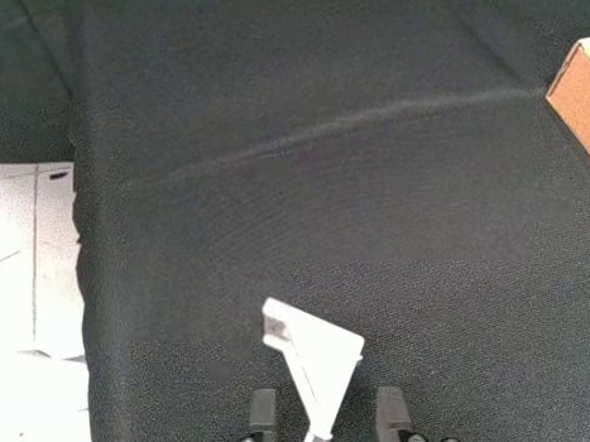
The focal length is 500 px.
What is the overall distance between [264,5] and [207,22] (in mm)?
41

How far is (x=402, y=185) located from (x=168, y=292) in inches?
5.13

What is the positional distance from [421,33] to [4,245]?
100.8 centimetres

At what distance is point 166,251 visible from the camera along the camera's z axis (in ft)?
0.782

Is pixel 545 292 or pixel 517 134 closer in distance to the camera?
pixel 545 292

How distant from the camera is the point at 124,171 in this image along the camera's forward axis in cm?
26.4

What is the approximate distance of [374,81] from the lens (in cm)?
30.4

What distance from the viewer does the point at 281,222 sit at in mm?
248

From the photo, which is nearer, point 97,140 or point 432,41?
point 97,140

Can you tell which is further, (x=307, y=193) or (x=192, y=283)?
(x=307, y=193)

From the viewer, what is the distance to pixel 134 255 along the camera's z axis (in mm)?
238

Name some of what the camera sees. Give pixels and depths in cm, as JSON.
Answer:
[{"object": "silver angle iron", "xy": [310, 360], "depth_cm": 17.5}]

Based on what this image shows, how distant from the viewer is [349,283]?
0.757 ft

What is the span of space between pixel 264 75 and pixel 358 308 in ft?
0.519

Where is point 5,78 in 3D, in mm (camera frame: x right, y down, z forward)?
(-557, -274, 955)

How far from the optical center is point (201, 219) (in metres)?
0.248

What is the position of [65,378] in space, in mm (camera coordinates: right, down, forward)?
(-279, 191, 589)

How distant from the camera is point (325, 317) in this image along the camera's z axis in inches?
8.72
